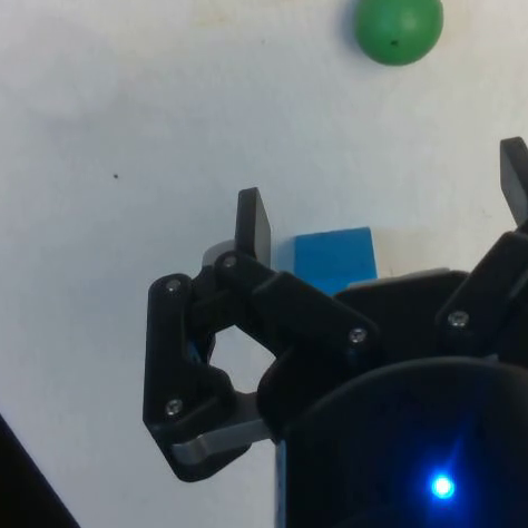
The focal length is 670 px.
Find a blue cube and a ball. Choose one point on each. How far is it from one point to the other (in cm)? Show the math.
Blue cube: pixel (330, 257), depth ≈ 41.7 cm
Ball: pixel (399, 25), depth ≈ 32.1 cm
Offset in the image plane ≈ 11.1 cm
Depth offset = 41.7 − 32.1 = 9.6 cm
Total distance = √(offset in the image plane² + depth offset²) = √(11.1² + 9.6²) = 14.7 cm
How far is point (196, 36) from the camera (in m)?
0.365
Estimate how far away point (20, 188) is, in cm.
42.3
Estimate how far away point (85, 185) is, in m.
0.421
